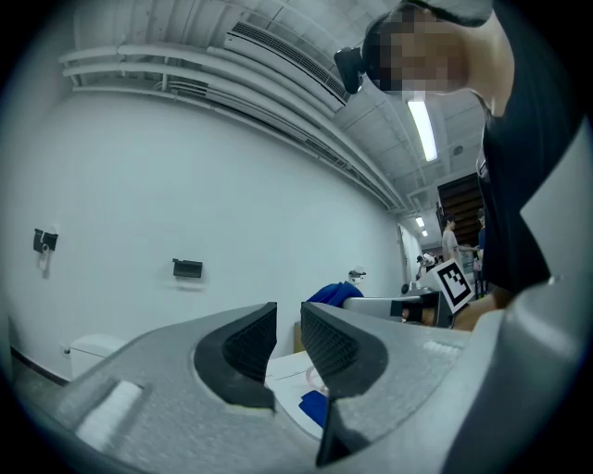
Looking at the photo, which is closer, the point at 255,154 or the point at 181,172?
the point at 181,172

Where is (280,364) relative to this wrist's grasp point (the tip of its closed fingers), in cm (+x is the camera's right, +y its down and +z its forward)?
(-8.3, 72.0, 54.6)

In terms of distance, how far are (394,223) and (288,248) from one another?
12.253 ft

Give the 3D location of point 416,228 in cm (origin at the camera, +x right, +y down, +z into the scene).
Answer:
(454.1, -24.0, 417.9)

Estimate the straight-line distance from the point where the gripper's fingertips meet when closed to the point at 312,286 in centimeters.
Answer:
124.4

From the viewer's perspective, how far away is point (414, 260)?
160.77 inches

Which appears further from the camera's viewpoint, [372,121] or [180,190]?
[372,121]

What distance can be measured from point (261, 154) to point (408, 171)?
2.789m

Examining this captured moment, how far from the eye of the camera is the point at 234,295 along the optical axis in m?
0.862

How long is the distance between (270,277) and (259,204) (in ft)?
1.982

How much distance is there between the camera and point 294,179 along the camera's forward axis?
1.471 m

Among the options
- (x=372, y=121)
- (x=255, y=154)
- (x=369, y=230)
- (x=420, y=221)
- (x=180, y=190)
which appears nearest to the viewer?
(x=180, y=190)

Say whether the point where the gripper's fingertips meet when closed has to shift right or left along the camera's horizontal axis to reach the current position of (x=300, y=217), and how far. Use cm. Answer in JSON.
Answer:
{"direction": "right", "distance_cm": 6.8}

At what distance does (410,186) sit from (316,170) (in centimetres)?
258.8

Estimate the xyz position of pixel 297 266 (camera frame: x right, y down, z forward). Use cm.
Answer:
(4.3, 28.0, 122.2)

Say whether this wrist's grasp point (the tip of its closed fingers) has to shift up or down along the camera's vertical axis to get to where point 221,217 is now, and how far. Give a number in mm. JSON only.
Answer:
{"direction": "up", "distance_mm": 180}

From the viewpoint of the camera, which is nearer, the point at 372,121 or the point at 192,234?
the point at 192,234

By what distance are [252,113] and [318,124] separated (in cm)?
74.7

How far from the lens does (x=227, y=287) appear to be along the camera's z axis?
84.8 cm

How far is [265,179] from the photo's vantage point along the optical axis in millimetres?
1245

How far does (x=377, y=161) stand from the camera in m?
2.103

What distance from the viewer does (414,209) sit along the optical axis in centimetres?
299.6

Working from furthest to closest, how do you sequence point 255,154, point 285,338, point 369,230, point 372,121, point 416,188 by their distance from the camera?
point 416,188 > point 369,230 > point 372,121 > point 255,154 > point 285,338

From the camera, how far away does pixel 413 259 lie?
3997mm

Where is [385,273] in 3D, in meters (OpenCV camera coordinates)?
(1.784, 0.749, 2.357)

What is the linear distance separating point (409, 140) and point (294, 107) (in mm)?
1569

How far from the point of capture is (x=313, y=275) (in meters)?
1.300
